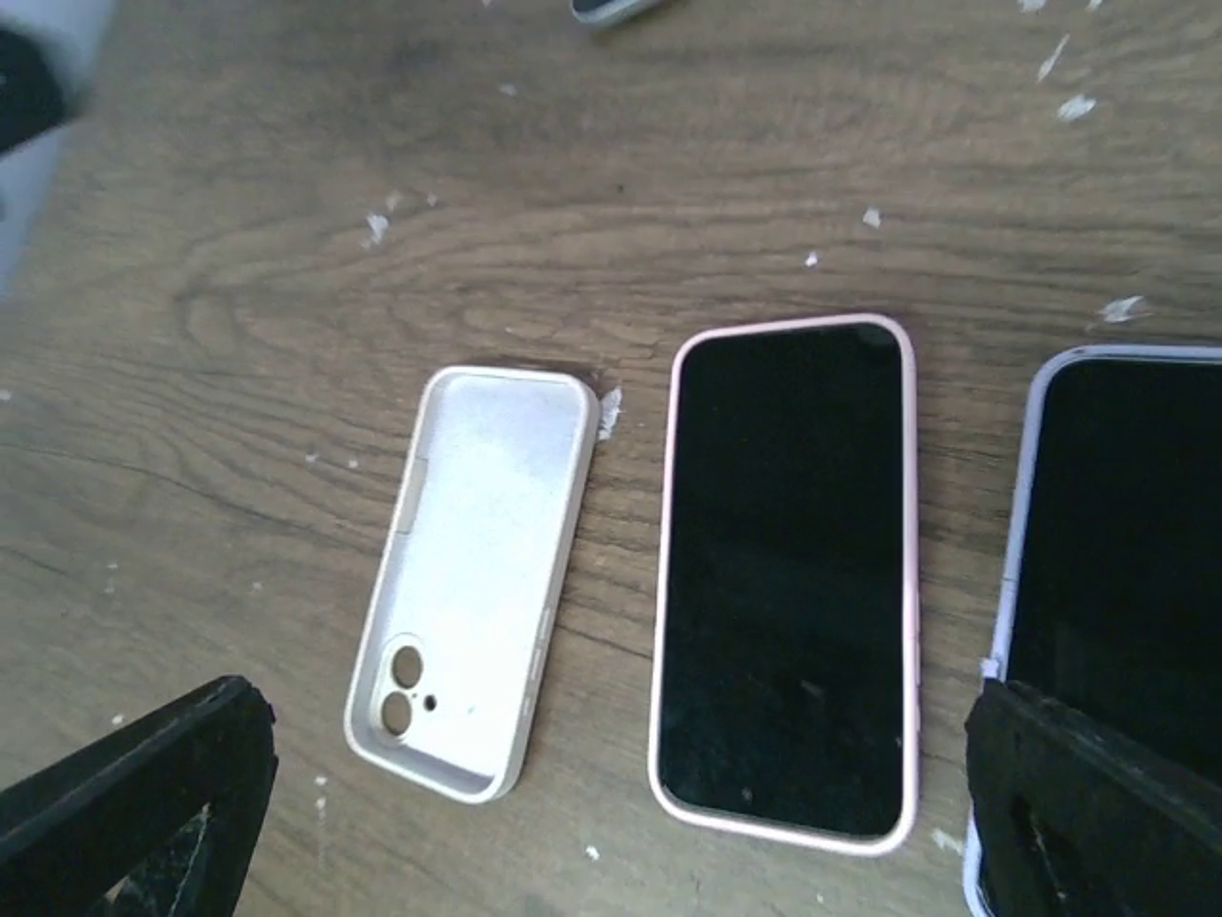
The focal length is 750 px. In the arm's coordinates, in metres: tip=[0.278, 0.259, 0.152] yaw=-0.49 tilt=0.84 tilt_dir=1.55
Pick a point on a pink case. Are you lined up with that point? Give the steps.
Pink case: pixel (697, 816)
Going straight down, the gripper lands at: (828, 700)
Offset right in the image: about -0.039 m
Offset up in the image: about -0.032 m
Image right, in the arm's axes = (cos(yaw), sin(yaw)) = (cos(-0.49), sin(-0.49)) = (0.882, -0.471)
Image up, in the arm's axes = (-sin(yaw), cos(yaw)) = (0.471, 0.882)
Move = offset right * image right + offset up * image up = -0.039 * (0.882, -0.471) + (-0.032) * (0.471, 0.882) = (-0.049, -0.010) m
Goal = tip + move = (0.278, 0.259) + (-0.049, -0.010) = (0.229, 0.249) m
Distance to move = sqrt((-0.049)^2 + (-0.010)^2) = 0.050 m
Lined up (within 0.02 m)? 0.050 >= 0.02, so no
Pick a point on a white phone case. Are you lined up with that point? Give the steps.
White phone case: pixel (451, 658)
Going straight down, the gripper lands at: (828, 700)
Offset right in the image: about -0.137 m
Offset up in the image: about 0.013 m
Image right, in the arm's axes = (cos(yaw), sin(yaw)) = (cos(-0.49), sin(-0.49)) = (0.882, -0.471)
Image up, in the arm's axes = (-sin(yaw), cos(yaw)) = (0.471, 0.882)
Move = offset right * image right + offset up * image up = -0.137 * (0.882, -0.471) + 0.013 * (0.471, 0.882) = (-0.115, 0.076) m
Goal = tip + move = (0.278, 0.259) + (-0.115, 0.076) = (0.163, 0.335) m
Distance to move = sqrt((-0.115)^2 + 0.076^2) = 0.138 m
Lined up (within 0.02 m)? 0.138 >= 0.02, so no
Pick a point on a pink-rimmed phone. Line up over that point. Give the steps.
Pink-rimmed phone: pixel (787, 644)
Going straight down, the gripper lands at: (828, 700)
Offset right in the image: about -0.010 m
Offset up in the image: about 0.015 m
Image right, in the arm's axes = (cos(yaw), sin(yaw)) = (cos(-0.49), sin(-0.49)) = (0.882, -0.471)
Image up, in the arm's axes = (-sin(yaw), cos(yaw)) = (0.471, 0.882)
Move = offset right * image right + offset up * image up = -0.010 * (0.882, -0.471) + 0.015 * (0.471, 0.882) = (-0.002, 0.018) m
Goal = tip + move = (0.278, 0.259) + (-0.002, 0.018) = (0.276, 0.277) m
Distance to move = sqrt((-0.002)^2 + 0.018^2) = 0.018 m
Lined up to begin with (within 0.02 m)? 0.018 < 0.02, so yes
